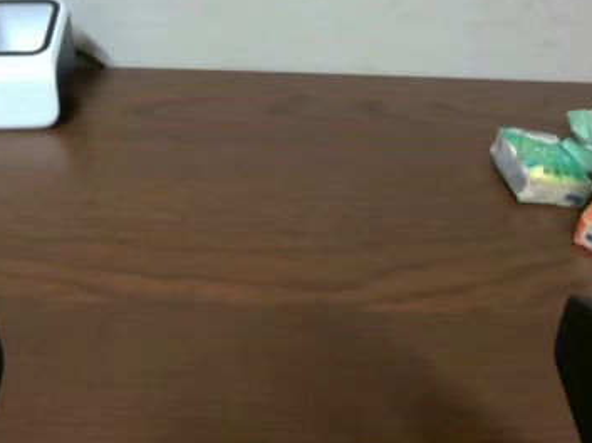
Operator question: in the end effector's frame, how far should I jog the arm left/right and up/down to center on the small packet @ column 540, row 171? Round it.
Move 8in right and 4in down.
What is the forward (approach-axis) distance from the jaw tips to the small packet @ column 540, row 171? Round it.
About 12in, forward only.
